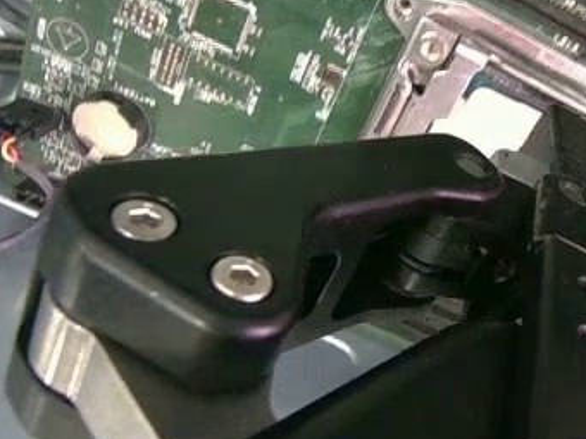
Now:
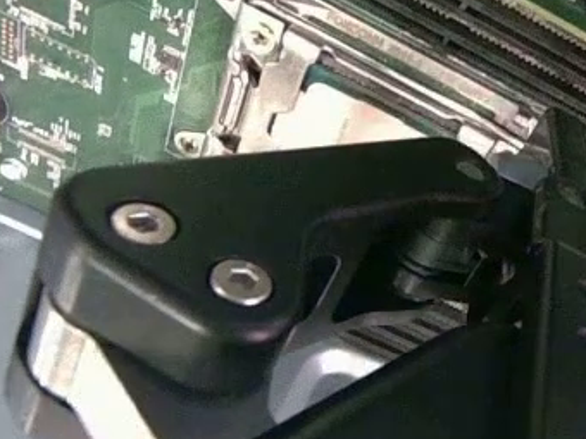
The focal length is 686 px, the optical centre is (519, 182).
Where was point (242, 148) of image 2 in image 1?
hidden
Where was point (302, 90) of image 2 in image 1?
[464, 97]
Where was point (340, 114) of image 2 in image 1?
[497, 117]
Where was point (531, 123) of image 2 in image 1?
out of view
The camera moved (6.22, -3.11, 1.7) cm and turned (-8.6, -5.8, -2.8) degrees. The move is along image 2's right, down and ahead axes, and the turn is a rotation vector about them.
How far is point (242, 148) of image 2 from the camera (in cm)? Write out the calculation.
In image 1: hidden, so can't triangulate
Depth: about 19.4 cm
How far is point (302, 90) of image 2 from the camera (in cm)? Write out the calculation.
In image 1: (464, 97)
Lens distortion: small
Corrected for the turn = (464, 97) rotated by (8.6, 5.8, 2.8) degrees = (540, -11)
Shift in x = 540 - 302 = 238 px
Pixels from centre = 540 - 519 = 21 px
Depth = (focal length * move right - pixels from centre * move ahead) / shift = (686 * 6.22 - 21 * 1.7) / 238 = (4266.92 - 35.7) / 238 = 4231.22 / 238 = 17.8 cm
